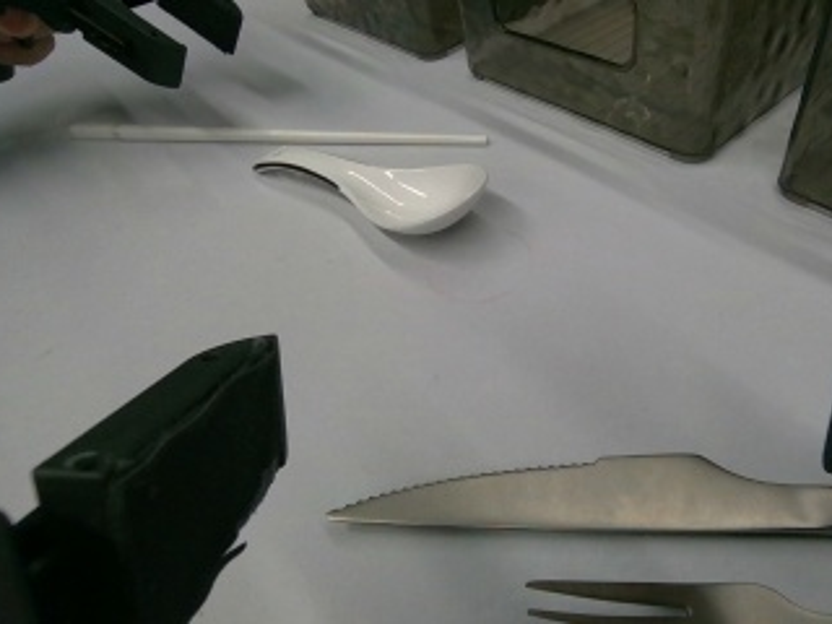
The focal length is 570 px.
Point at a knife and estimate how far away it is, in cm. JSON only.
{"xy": [635, 492], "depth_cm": 14.3}
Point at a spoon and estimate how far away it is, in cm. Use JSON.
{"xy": [414, 201], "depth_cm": 21.8}
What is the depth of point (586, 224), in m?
0.21
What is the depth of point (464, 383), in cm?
17.4
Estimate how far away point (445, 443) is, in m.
0.16
